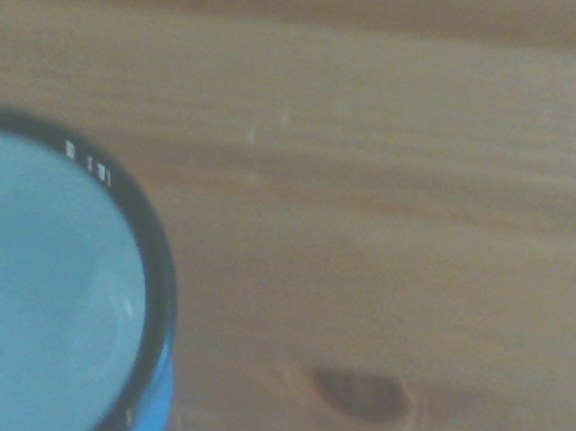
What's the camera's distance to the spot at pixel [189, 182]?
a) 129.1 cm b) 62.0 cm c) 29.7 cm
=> c
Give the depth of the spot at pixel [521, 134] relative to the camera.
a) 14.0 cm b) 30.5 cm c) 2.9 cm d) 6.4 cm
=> b
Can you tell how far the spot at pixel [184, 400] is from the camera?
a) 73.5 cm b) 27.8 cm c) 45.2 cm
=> b
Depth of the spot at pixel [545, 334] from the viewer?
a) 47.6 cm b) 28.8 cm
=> b
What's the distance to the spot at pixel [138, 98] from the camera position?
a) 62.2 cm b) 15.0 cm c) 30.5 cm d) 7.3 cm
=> c
